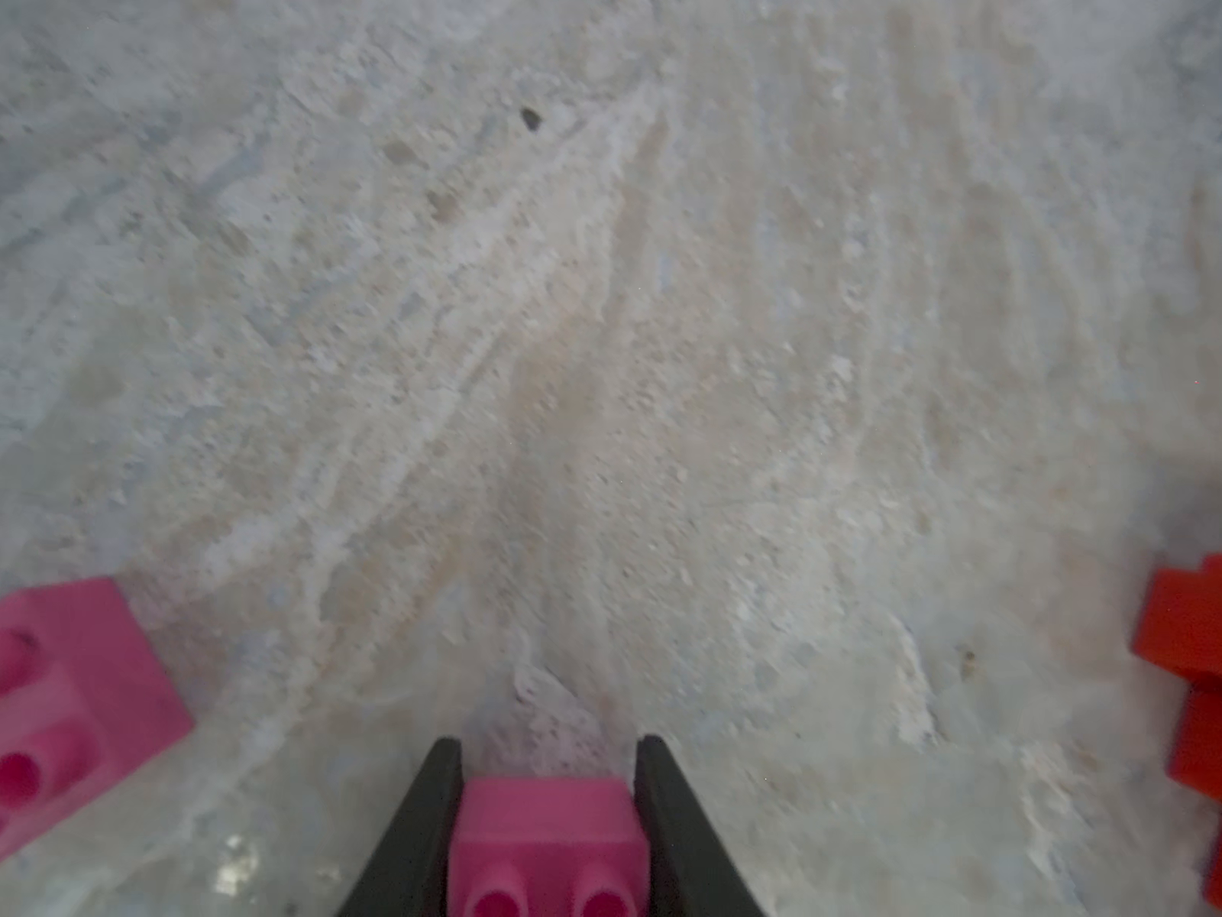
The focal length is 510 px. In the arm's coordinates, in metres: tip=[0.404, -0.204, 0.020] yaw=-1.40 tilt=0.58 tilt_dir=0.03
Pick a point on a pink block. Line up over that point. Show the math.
Pink block: at (510, 854)
Going straight down, the gripper lands at: (548, 757)
Gap right in the image ~ -0.008 m
Gap up in the image ~ -0.003 m
Image right, in the arm's axes = (cos(yaw), sin(yaw)) = (cos(-1.40), sin(-1.40)) = (0.170, -0.985)
Image up, in the arm's axes = (-sin(yaw), cos(yaw)) = (0.985, 0.170)
Move = gap right * image right + gap up * image up = -0.008 * (0.170, -0.985) + (-0.003) * (0.985, 0.170) = (-0.004, 0.007) m
Target = tip + move = (0.404, -0.204) + (-0.004, 0.007) = (0.400, -0.197) m
Distance to move = sqrt((-0.004)**2 + 0.007**2) = 0.008 m
Lined up before moving (within 0.02 m)? 0.008 < 0.02, so yes
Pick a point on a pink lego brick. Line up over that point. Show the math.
Pink lego brick: at (17, 717)
Going straight down, the gripper lands at: (548, 757)
Gap right in the image ~ -0.081 m
Gap up in the image ~ 0.013 m
Image right, in the arm's axes = (cos(yaw), sin(yaw)) = (cos(-1.40), sin(-1.40)) = (0.170, -0.985)
Image up, in the arm's axes = (-sin(yaw), cos(yaw)) = (0.985, 0.170)
Move = gap right * image right + gap up * image up = -0.081 * (0.170, -0.985) + 0.013 * (0.985, 0.170) = (-0.001, 0.082) m
Target = tip + move = (0.404, -0.204) + (-0.001, 0.082) = (0.403, -0.122) m
Distance to move = sqrt((-0.001)**2 + 0.082**2) = 0.082 m
Lined up before moving (within 0.02 m)? 0.082 >= 0.02, so no
